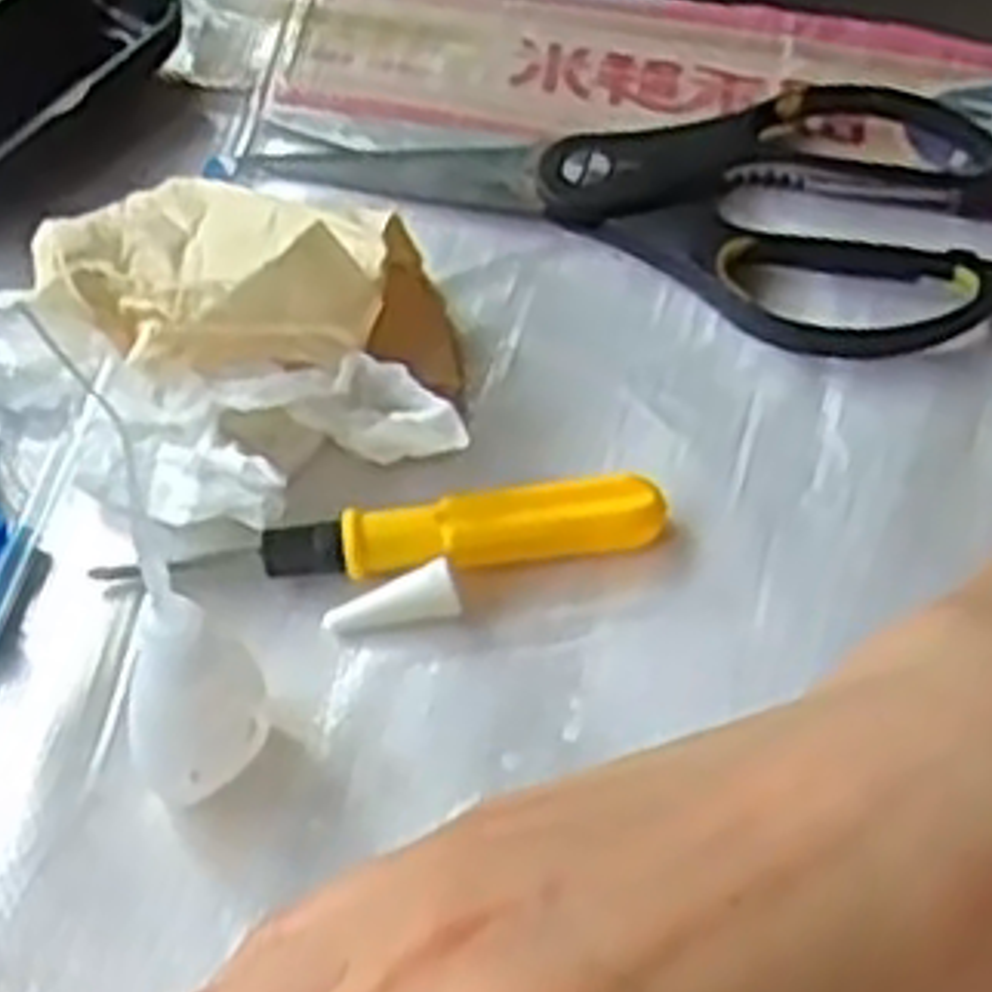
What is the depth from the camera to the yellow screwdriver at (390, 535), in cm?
43.6
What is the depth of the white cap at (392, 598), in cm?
43.3
